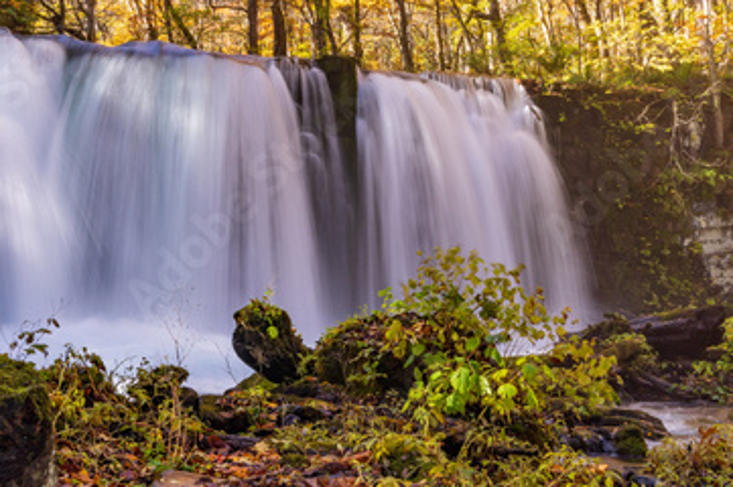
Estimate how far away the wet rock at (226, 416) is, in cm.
487.1
